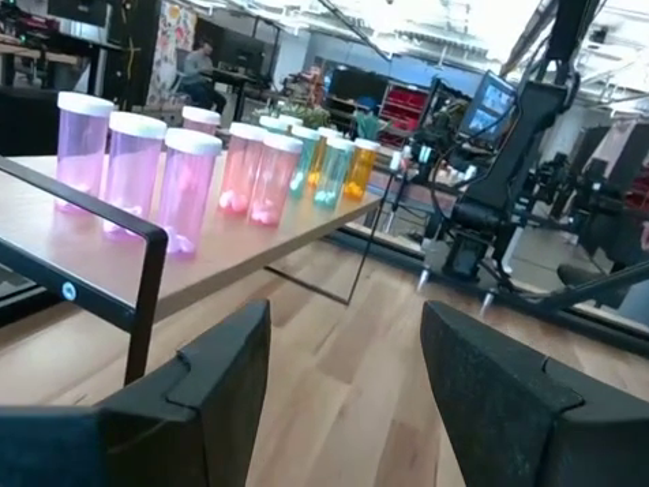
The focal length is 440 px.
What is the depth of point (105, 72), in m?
4.512
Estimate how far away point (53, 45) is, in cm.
355.4
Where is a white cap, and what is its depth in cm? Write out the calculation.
Position in the image: (82, 104)
Endpoints: (57, 99), (112, 110)
Size in the image = √((112 − 57)² + (110 − 99)²) = 56 px
Real size ≈ 2.9 cm
Depth = focal length × real size / size in the image = 440 × 2.9 / 56 = 22.8 cm
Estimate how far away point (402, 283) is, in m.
0.712
